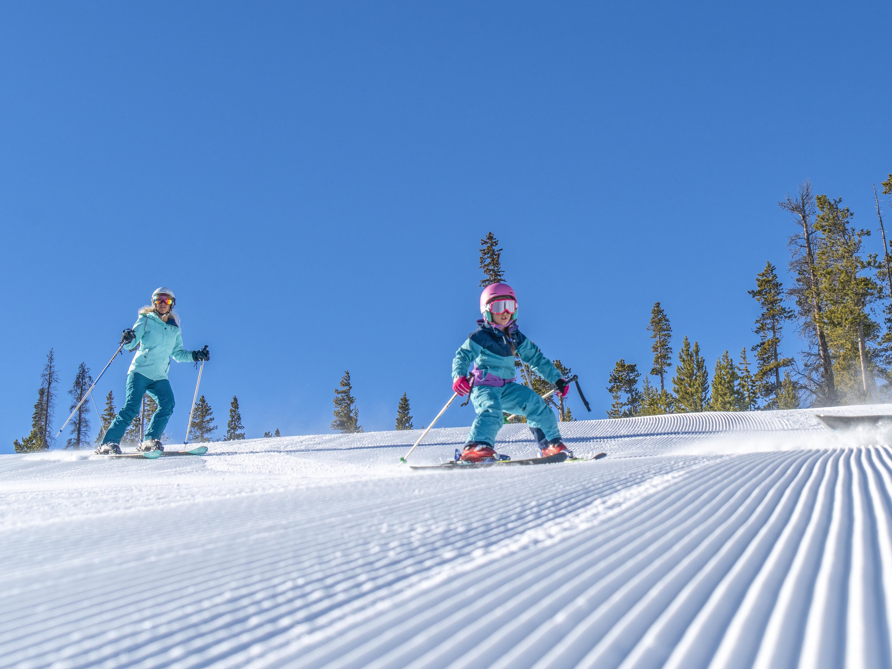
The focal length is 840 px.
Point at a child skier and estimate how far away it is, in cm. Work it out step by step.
Pixel: (500, 376)
Edge pixels: (489, 286), (494, 459)
Span in pixels = √((494 − 489)² + (459 − 286)²) = 173 px
Actual span ≈ 93.0 cm
Distance = focal length × actual span / span in pixels = 840 × 93.0 / 173 = 451.6 cm
